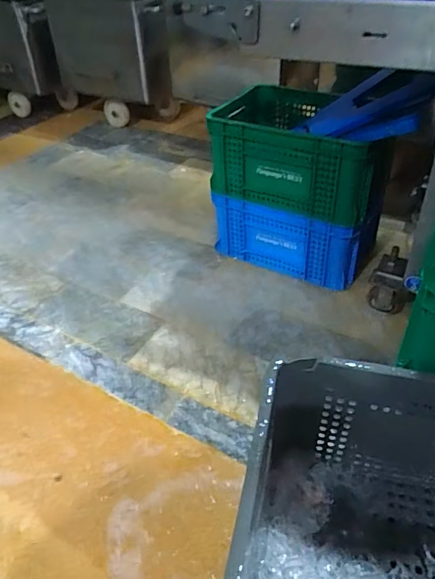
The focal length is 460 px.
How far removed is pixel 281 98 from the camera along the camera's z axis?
1632 mm

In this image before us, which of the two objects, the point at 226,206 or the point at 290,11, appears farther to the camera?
the point at 226,206

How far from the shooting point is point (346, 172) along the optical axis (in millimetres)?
1257

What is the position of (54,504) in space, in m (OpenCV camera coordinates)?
(-0.360, 0.476, 1.014)

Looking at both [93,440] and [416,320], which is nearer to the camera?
[416,320]

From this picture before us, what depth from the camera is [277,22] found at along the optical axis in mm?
1063

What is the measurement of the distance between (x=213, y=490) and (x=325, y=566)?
0.40 metres

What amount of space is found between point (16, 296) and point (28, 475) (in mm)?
689

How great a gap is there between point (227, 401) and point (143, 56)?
2.05 metres

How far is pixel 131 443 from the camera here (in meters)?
1.12

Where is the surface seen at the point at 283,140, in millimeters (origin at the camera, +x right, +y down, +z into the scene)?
(190, -430, 1323)

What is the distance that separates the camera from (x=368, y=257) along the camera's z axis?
5.585ft

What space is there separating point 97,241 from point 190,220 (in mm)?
395

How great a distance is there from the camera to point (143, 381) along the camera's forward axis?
4.146 feet

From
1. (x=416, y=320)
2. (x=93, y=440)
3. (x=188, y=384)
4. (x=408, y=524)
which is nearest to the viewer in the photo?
(x=408, y=524)

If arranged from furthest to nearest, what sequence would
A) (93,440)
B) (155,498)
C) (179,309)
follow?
(179,309) → (93,440) → (155,498)

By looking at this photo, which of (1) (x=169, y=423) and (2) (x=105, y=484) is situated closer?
(2) (x=105, y=484)

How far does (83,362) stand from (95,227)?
2.369 ft

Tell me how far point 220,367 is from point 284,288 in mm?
407

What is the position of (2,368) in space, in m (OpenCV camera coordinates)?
(-0.626, 0.231, 1.337)

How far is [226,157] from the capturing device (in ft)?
4.79

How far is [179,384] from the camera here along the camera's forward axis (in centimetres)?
125.1

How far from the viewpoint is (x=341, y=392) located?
2.171 feet
